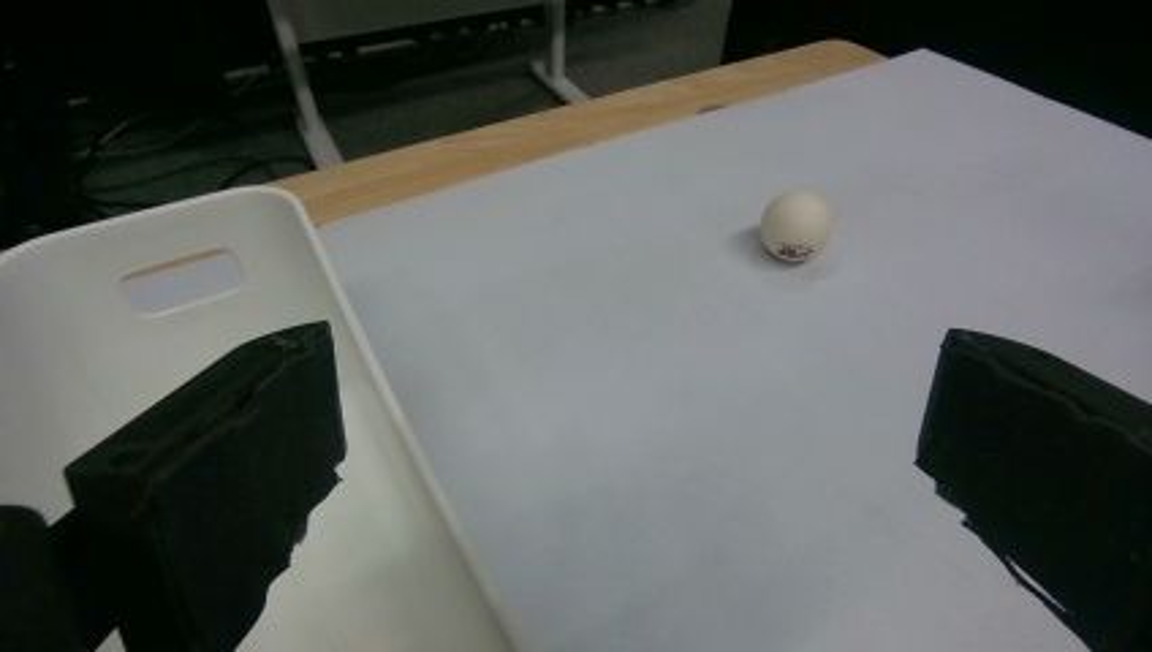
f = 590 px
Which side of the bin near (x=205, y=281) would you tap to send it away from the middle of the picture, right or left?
Right

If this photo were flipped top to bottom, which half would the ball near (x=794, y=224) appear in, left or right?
Right

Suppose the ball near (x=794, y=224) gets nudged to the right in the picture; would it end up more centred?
No

